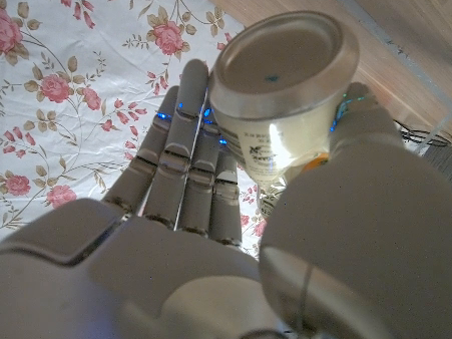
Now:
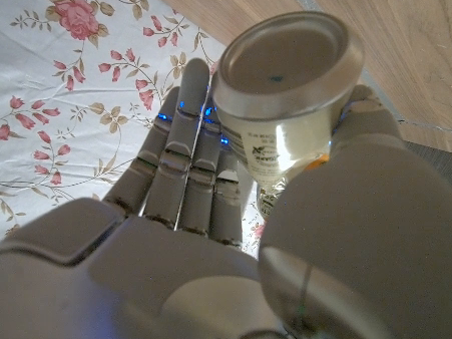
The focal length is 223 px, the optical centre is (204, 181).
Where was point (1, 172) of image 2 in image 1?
[102, 155]
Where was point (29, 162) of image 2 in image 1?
[121, 150]
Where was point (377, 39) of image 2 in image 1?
[444, 57]
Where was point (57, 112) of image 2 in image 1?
[145, 112]
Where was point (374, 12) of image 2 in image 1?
[438, 36]
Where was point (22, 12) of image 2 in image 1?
[131, 36]
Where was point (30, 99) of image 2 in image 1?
[128, 101]
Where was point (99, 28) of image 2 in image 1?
[183, 45]
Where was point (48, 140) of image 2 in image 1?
[136, 133]
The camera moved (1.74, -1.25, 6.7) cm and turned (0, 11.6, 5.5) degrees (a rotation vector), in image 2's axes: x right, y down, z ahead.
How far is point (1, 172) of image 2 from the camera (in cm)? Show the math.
In image 1: (102, 155)
Lens distortion: small
With the camera's turn undone = (102, 155) rotated by (0, -11.6, -5.5) degrees = (39, 165)
Shift in x = 39 - 1 = 38 px
Pixels from centre = 39 - 204 = -165 px
Depth = (focal length * move right - pixels from centre * move ahead) / shift = (223 * 1.74 - (-165) * 6.7) / 38 = (388.02 - (-1105.5)) / 38 = 1493.52 / 38 = 39.3 cm
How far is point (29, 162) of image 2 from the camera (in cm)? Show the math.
In image 1: (121, 150)
Lens distortion: small
With the camera's turn undone = (121, 150) rotated by (0, -11.6, -5.5) degrees = (62, 158)
Shift in x = 62 - 29 = 33 px
Pixels from centre = 62 - 204 = -142 px
Depth = (focal length * move right - pixels from centre * move ahead) / shift = (223 * 1.74 - (-142) * 6.7) / 33 = (388.02 - (-951.4)) / 33 = 1339.42 / 33 = 40.6 cm
